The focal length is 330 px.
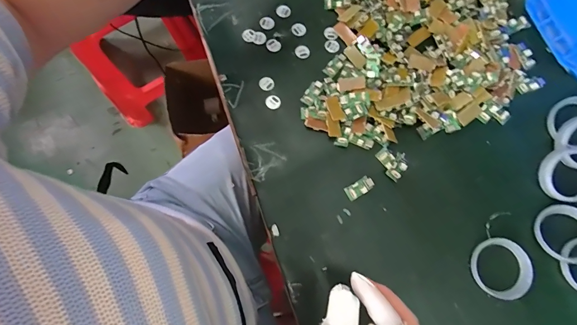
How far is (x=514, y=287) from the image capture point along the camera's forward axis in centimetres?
34.9

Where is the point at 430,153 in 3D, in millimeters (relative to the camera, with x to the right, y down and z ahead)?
(162, -11, 380)

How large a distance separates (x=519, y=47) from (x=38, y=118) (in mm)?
1440

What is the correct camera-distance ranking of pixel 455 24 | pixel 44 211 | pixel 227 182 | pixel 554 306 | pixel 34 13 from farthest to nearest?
pixel 227 182
pixel 455 24
pixel 554 306
pixel 34 13
pixel 44 211

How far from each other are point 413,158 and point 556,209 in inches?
6.40

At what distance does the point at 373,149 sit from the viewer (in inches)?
14.80

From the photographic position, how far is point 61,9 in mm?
310

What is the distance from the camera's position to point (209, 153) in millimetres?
560

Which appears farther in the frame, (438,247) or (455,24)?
(455,24)

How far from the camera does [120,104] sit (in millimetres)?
1119

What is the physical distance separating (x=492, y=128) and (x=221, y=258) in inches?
13.97

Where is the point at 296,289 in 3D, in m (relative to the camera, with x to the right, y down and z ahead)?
(0.008, 0.132, 0.346)

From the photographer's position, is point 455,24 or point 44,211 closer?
point 44,211

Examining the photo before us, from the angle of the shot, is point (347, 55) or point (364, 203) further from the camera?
point (347, 55)

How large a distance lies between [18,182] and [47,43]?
0.593 ft

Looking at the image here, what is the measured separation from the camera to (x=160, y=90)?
1.062 metres

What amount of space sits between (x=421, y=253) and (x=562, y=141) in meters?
0.210

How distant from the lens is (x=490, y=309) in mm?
353

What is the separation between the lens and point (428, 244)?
0.356 meters

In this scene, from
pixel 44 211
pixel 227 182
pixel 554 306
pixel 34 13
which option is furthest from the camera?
pixel 227 182

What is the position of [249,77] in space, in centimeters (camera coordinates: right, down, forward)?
(-4.8, -10.4, 40.5)

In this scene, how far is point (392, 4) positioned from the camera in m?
0.423

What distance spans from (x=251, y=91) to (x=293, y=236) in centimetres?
17.7
